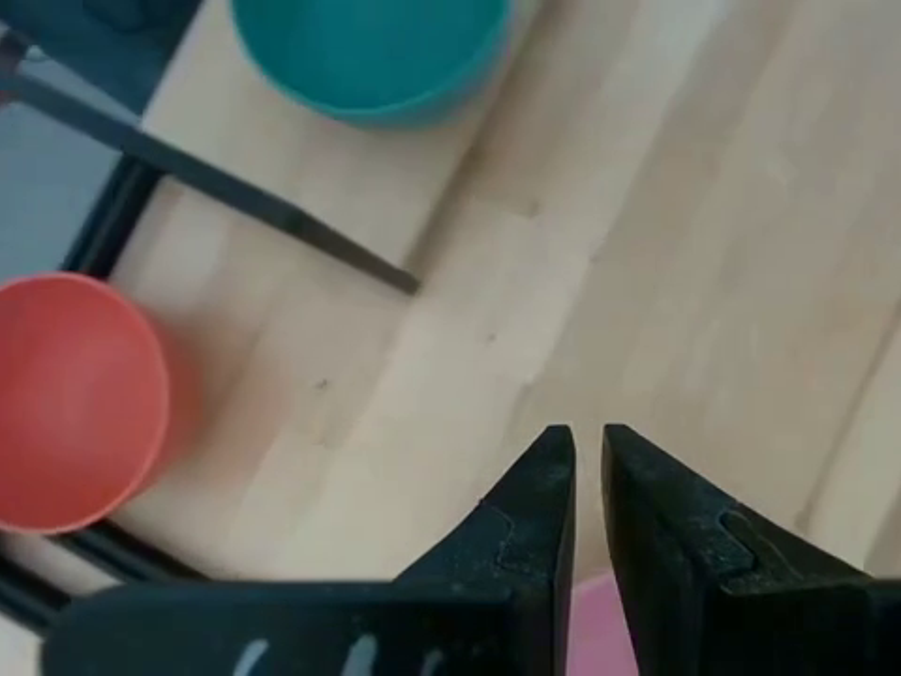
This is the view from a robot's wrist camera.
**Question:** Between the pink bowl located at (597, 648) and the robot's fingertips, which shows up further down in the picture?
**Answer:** The pink bowl located at (597, 648)

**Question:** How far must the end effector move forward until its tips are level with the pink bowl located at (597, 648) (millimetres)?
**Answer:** 196 millimetres

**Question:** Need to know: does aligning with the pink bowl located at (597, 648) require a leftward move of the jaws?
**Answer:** No

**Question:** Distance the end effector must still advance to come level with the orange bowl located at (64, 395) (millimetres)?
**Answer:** 271 millimetres

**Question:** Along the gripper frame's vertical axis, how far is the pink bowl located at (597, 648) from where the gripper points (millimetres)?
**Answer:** Down 255 millimetres

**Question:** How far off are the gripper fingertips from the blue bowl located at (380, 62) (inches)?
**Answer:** 12 inches

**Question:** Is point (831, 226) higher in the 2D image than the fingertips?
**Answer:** Yes

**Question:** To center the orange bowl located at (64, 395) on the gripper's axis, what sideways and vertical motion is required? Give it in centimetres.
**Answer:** Left 33 centimetres, down 12 centimetres

